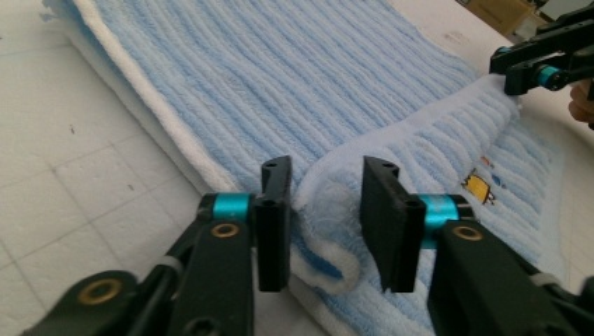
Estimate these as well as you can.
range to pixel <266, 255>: 7.5 centimeters
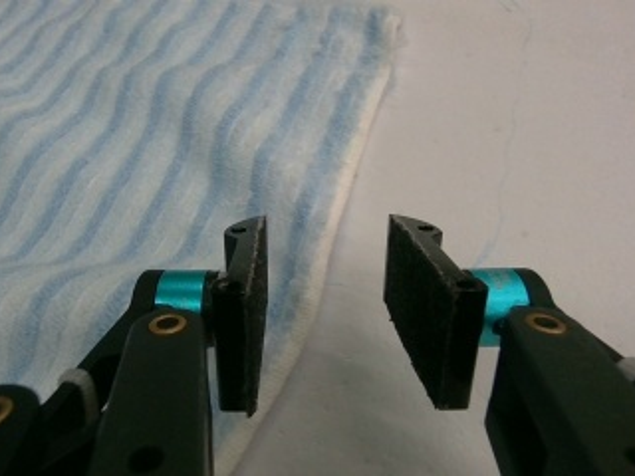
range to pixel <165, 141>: 16.8 centimeters
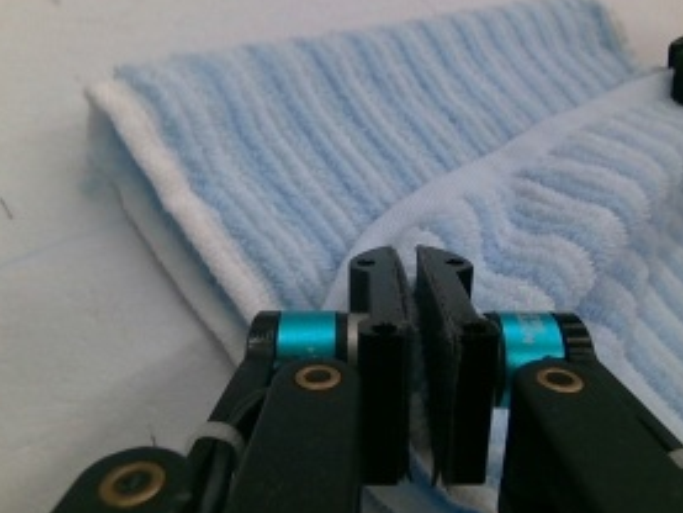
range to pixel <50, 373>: 9.8 centimeters
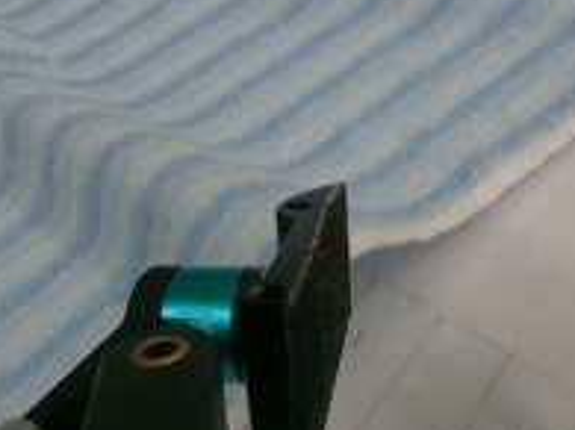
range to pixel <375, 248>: 16.2 centimeters
